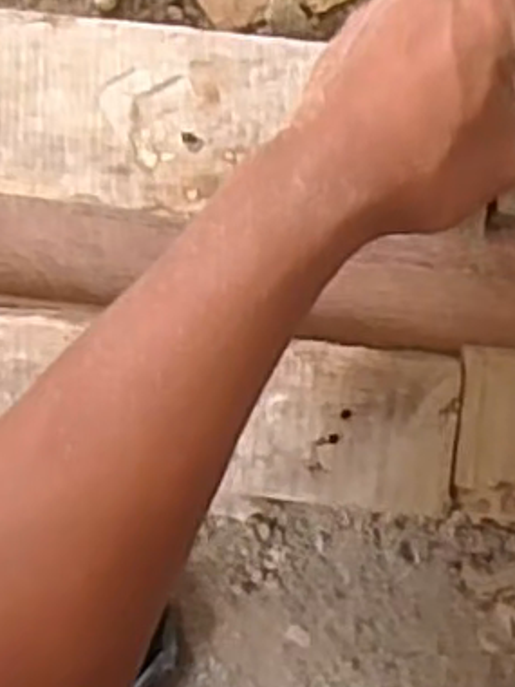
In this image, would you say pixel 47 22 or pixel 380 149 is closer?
pixel 380 149

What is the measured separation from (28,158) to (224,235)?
0.144m

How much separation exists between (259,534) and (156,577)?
22.3cm

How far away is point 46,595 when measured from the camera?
267 mm

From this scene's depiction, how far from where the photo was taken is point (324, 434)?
1.424 ft

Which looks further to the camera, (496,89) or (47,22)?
(47,22)

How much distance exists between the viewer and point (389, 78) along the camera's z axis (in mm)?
344

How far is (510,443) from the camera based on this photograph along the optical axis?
0.428 meters

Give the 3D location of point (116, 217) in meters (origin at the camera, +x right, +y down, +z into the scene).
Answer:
(-0.063, -0.056, 0.485)

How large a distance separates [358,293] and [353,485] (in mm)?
85

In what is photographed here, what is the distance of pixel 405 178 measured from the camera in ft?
1.115

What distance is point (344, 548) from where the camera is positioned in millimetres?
508

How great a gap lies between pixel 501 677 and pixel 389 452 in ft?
0.478

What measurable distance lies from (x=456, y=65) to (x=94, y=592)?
0.198 m

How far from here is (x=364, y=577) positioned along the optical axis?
1.667 ft

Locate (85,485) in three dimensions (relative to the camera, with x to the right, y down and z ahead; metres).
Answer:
(-0.045, 0.037, 0.281)

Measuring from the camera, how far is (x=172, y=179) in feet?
1.408

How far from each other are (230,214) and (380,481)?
0.155 metres

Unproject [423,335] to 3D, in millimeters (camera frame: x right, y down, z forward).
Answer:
(75, -3, 475)

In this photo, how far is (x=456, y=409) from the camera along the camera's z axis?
42.9 cm
